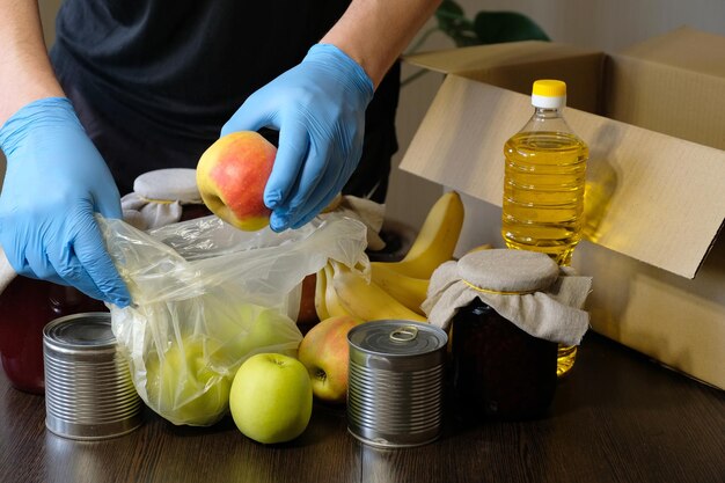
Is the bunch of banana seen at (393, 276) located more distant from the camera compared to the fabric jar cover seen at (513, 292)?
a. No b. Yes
b. Yes
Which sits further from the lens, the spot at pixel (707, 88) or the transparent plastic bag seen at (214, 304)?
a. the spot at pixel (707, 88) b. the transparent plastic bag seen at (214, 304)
a. the spot at pixel (707, 88)
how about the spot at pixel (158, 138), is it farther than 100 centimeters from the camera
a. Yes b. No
a. Yes
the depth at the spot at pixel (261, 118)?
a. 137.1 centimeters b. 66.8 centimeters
a. 137.1 centimeters
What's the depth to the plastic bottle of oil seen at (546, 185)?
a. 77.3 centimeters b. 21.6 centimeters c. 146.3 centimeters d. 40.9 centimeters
c. 146.3 centimeters
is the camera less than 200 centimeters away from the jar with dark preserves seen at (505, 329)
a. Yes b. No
a. Yes
